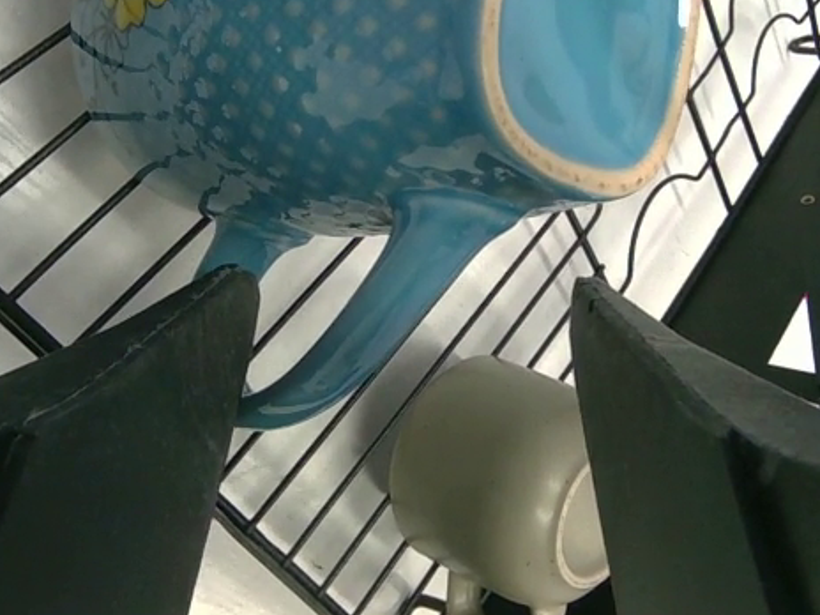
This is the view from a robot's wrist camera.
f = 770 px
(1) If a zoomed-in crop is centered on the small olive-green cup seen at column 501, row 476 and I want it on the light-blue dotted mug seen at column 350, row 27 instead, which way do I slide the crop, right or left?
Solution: left
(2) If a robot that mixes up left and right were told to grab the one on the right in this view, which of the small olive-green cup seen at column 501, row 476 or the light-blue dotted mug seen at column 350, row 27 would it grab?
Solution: the light-blue dotted mug
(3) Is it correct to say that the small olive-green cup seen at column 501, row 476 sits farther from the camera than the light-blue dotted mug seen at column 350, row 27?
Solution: yes
